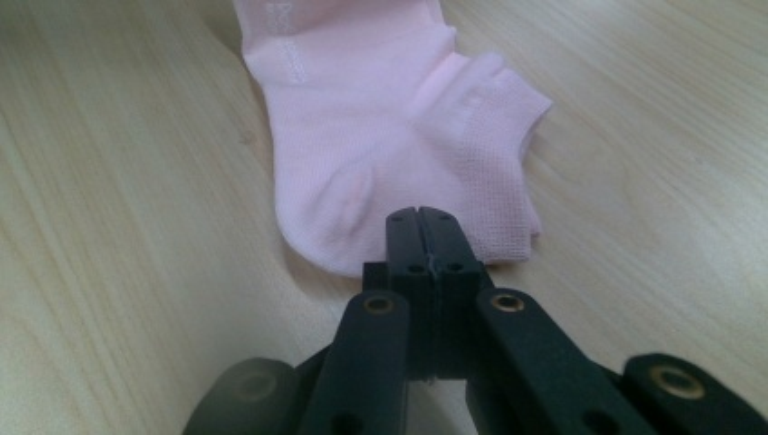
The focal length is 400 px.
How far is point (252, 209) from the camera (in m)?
0.122
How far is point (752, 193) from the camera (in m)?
0.137
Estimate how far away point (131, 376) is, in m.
0.095
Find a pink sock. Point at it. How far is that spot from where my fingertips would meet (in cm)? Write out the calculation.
Where the fingertips would meet: at (414, 240), depth ≈ 11.2 cm
Pink sock: at (404, 120), depth ≈ 12.6 cm
Forward = object depth - fingertip depth = 12.6 - 11.2 = 1.4 cm
Right of the fingertips ≈ -0.2 cm
Down from the fingertips ≈ -3.7 cm
Total distance = sqrt(forward^2 + right^2 + down^2) = sqrt(1.4^2 + (-0.2)^2 + (-3.7)^2) = 4.0 cm
